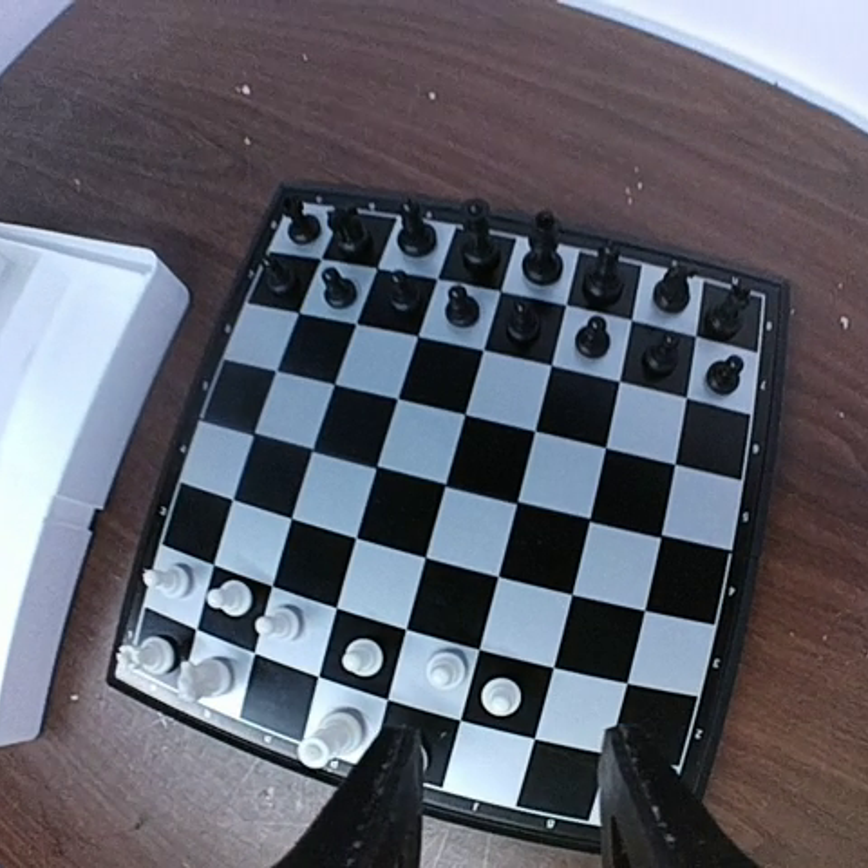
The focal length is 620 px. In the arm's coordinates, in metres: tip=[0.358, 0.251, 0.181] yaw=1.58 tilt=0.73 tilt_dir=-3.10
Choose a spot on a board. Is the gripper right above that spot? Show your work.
Board: pixel (541, 510)
Going straight down, the gripper lands at: (521, 679)
Error right in the picture ~ 0.010 m
Error up in the picture ~ 0.071 m
Picture right, in the arm's axes = (cos(yaw), sin(yaw)) = (cos(1.58), sin(1.58)) = (-0.009, 1.000)
Picture up, in the arm's axes = (-sin(yaw), cos(yaw)) = (-1.000, -0.009)
Move = error right * picture right + error up * picture up = 0.010 * (-0.009, 1.000) + 0.071 * (-1.000, -0.009) = (-0.071, 0.009) m
Target = tip + move = (0.358, 0.251) + (-0.071, 0.009) = (0.287, 0.260) m
Length of the move = sqrt((-0.071)**2 + 0.009**2) = 0.072 m
Lined up (within 0.02 m)? 0.072 >= 0.02, so no
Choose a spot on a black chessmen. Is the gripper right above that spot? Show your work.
Black chessmen: pixel (541, 261)
Going straight down, the gripper lands at: (521, 679)
Error right in the picture ~ 0.013 m
Error up in the picture ~ 0.185 m
Picture right, in the arm's axes = (cos(yaw), sin(yaw)) = (cos(1.58), sin(1.58)) = (-0.009, 1.000)
Picture up, in the arm's axes = (-sin(yaw), cos(yaw)) = (-1.000, -0.009)
Move = error right * picture right + error up * picture up = 0.013 * (-0.009, 1.000) + 0.185 * (-1.000, -0.009) = (-0.185, 0.011) m
Target = tip + move = (0.358, 0.251) + (-0.185, 0.011) = (0.173, 0.262) m
Length of the move = sqrt((-0.185)**2 + 0.011**2) = 0.185 m
Lined up (within 0.02 m)? 0.185 >= 0.02, so no
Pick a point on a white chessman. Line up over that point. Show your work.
White chessman: pixel (172, 583)
Going straight down, the gripper lands at: (521, 679)
Error right in the picture ~ -0.156 m
Error up in the picture ~ 0.035 m
Picture right, in the arm's axes = (cos(yaw), sin(yaw)) = (cos(1.58), sin(1.58)) = (-0.009, 1.000)
Picture up, in the arm's axes = (-sin(yaw), cos(yaw)) = (-1.000, -0.009)
Move = error right * picture right + error up * picture up = -0.156 * (-0.009, 1.000) + 0.035 * (-1.000, -0.009) = (-0.034, -0.156) m
Target = tip + move = (0.358, 0.251) + (-0.034, -0.156) = (0.324, 0.095) m
Length of the move = sqrt((-0.034)**2 + (-0.156)**2) = 0.160 m
Lined up before the move (within 0.02 m)? 0.160 >= 0.02, so no
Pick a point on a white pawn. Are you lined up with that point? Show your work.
White pawn: pixel (340, 733)
Going straight down, the gripper lands at: (521, 679)
Error right in the picture ~ -0.073 m
Error up in the picture ~ -0.023 m
Picture right, in the arm's axes = (cos(yaw), sin(yaw)) = (cos(1.58), sin(1.58)) = (-0.009, 1.000)
Picture up, in the arm's axes = (-sin(yaw), cos(yaw)) = (-1.000, -0.009)
Move = error right * picture right + error up * picture up = -0.073 * (-0.009, 1.000) + (-0.023) * (-1.000, -0.009) = (0.024, -0.073) m
Target = tip + move = (0.358, 0.251) + (0.024, -0.073) = (0.382, 0.178) m
Length of the move = sqrt(0.024**2 + (-0.073)**2) = 0.077 m
Lined up (within 0.02 m)? 0.077 >= 0.02, so no
